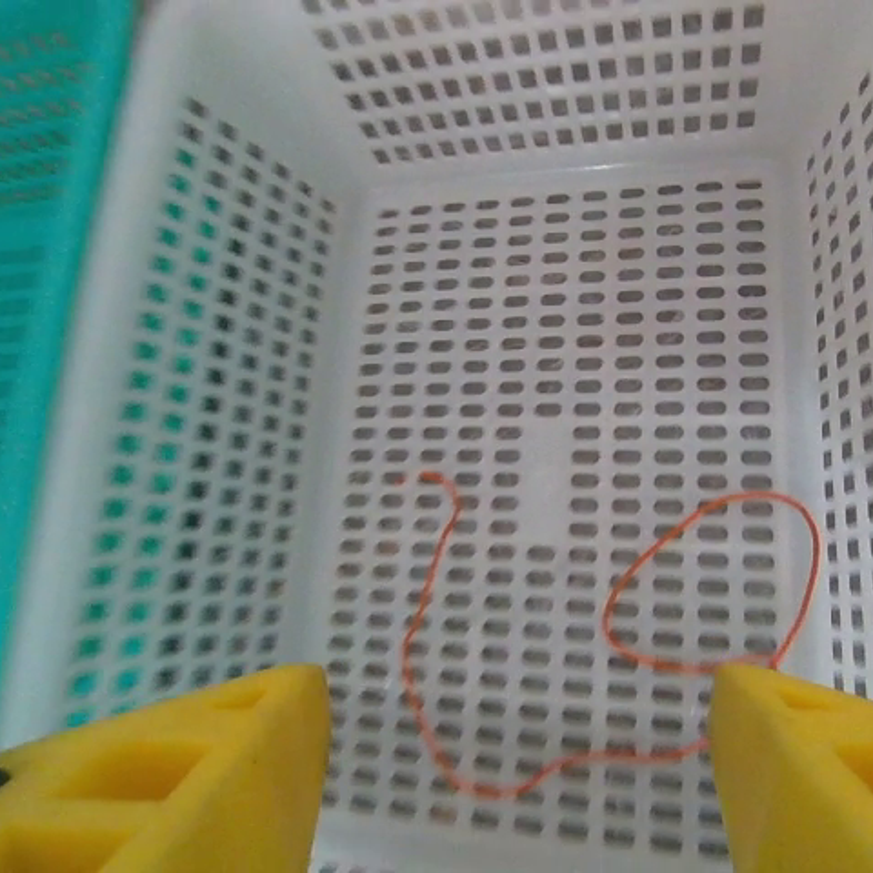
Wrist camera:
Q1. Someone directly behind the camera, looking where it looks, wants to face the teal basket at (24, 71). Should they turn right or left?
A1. left

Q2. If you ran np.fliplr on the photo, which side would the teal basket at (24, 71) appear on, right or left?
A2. right

